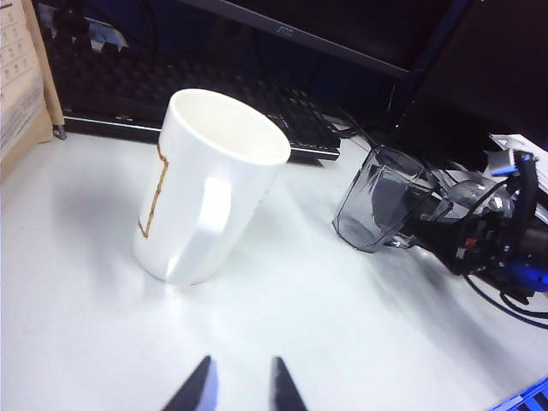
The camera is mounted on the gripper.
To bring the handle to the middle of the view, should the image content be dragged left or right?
Right.
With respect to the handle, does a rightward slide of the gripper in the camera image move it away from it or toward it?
Away from it.
